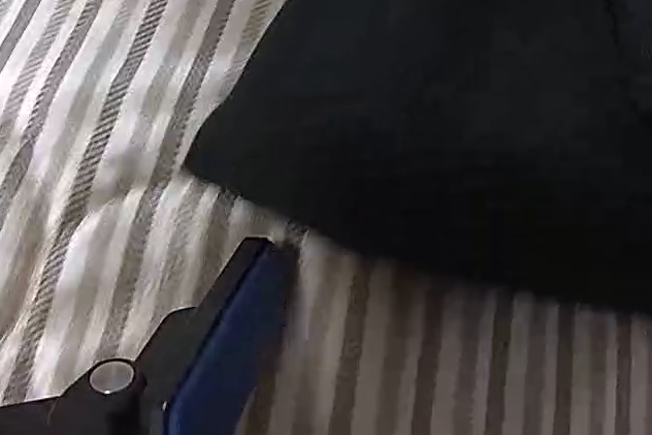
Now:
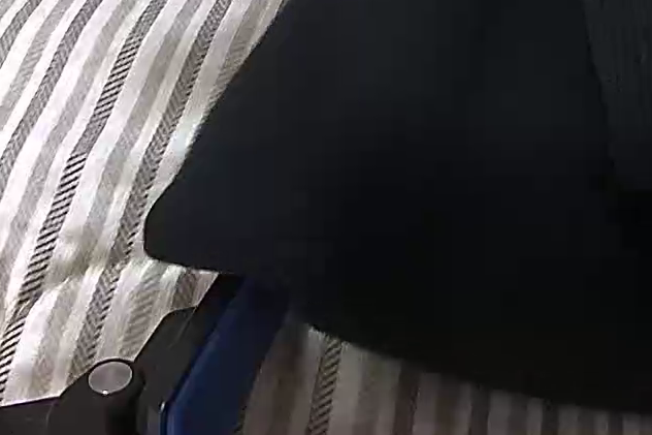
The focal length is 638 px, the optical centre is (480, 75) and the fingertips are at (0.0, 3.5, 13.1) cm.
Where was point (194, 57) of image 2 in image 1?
out of view
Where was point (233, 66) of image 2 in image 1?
[264, 4]
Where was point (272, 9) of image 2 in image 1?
out of view
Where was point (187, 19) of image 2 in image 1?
out of view
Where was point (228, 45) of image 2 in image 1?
out of view
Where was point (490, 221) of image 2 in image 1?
[512, 137]
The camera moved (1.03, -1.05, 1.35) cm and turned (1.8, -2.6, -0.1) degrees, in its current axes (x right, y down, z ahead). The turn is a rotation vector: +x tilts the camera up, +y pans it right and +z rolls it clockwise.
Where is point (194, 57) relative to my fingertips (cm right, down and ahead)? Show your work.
In image 1: out of view, so can't triangulate
Depth by eye ≈ 13.6 cm
Right of the camera ≈ -6.6 cm
Down from the camera ≈ -0.4 cm
Offset = (right, down, depth) − fingertips = (-6.6, -0.4, 13.6) − (0.0, 3.5, 13.1) = (-6.6, -3.9, 0.5) cm
Between the fingers? no
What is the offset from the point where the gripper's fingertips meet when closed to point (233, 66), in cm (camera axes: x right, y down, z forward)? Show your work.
In image 1: (264, 4)
Lens distortion: large, but it has little effect on this depth
Without the rotation = (264, 4) rotated by (-1.8, 2.6, 0.1) degrees = (296, 25)
Shift in x = 296 − 233 = 63 px
Pixels from centre = 296 − 480 = -184 px
Depth = (focal length × move right − pixels from centre × move ahead) / shift = (638 × 1.03 − (-184) × 1.35) / 63 = (657.14 − (-248.4)) / 63 = 905.54 / 63 = 14.4 cm
Right of the camera ≈ -5.9 cm
Down from the camera ≈ -0.2 cm
Offset = (right, down, depth) − fingertips = (-5.9, -0.2, 14.4) − (0.0, 3.5, 13.1) = (-5.9, -3.7, 1.3) cm
Between the fingers? no
